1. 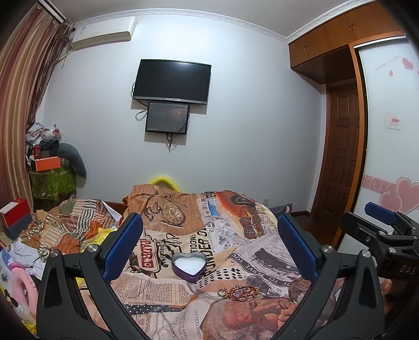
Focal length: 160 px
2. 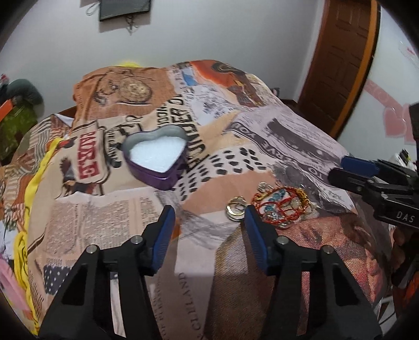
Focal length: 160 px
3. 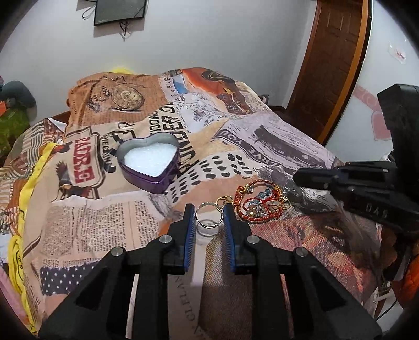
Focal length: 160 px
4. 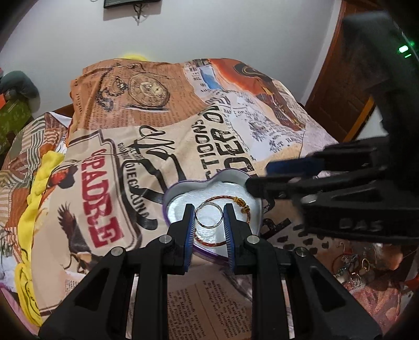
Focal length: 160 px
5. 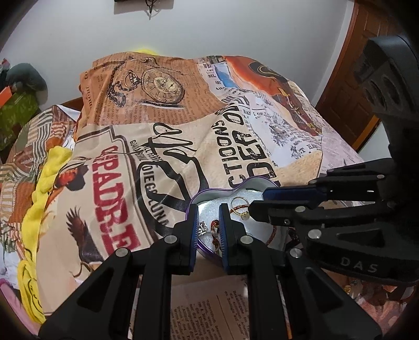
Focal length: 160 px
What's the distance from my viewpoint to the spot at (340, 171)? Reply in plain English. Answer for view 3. The spot at (340, 171) sits about 0.129 m away.
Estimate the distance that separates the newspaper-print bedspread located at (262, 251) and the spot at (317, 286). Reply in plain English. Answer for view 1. Just about 0.490 m.
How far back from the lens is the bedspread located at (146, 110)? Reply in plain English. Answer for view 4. Its depth is about 0.364 m.
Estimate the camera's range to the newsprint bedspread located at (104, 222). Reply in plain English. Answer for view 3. 0.161 m.
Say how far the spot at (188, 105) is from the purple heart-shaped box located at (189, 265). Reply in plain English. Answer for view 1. It's about 1.361 m.
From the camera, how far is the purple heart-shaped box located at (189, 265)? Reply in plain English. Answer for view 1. Somewhere near 0.388 m.
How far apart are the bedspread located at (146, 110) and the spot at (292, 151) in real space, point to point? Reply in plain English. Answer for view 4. 0.341 m
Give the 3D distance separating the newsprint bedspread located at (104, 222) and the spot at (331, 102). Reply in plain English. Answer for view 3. Estimated: 2.052 m.
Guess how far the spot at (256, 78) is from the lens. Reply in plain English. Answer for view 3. Somewhere near 1.590 m.
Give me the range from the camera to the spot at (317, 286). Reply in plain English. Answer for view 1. I'd say 0.043 m.
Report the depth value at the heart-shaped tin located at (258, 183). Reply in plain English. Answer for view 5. Maybe 0.165 m.
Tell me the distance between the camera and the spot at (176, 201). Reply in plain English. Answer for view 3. Maybe 0.181 m.
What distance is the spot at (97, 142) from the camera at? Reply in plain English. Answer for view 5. The spot at (97, 142) sits about 0.271 m away.
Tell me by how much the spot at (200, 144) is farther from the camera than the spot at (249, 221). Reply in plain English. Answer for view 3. It's 0.129 m farther away.
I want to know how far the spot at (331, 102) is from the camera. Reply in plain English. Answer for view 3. Close to 1.312 m.
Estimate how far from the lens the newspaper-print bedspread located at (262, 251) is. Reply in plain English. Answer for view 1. Its depth is about 0.461 m.
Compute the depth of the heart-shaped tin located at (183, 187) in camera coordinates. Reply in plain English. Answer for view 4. 0.161 m, roughly.
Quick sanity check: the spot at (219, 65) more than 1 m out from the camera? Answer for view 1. Yes.
